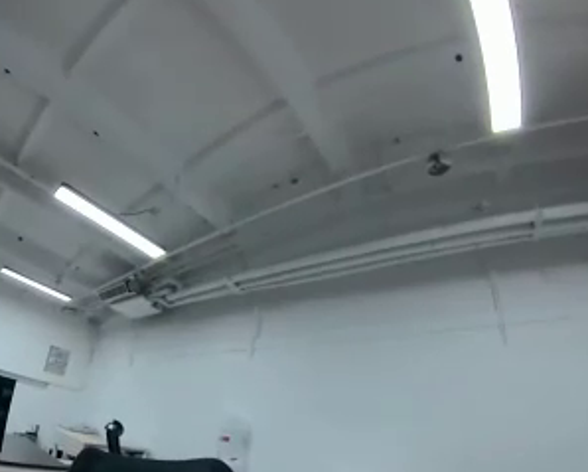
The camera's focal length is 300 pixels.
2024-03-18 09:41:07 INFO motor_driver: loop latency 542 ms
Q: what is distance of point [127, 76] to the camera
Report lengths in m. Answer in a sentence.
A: It's roughly 2.36 m from the lens.
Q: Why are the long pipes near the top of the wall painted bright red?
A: They aren't red; the long pipes are a pale white or grey.
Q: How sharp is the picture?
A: Somewhat blurry and low in detail.
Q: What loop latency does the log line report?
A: 542 ms
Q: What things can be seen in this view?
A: Ceiling lights, beams, long pipes, a ceiling-mounted unit, pale walls, and the top of a dark chair-like object.
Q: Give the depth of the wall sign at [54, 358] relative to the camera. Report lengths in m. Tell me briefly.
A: Somewhere near 4.05 m.
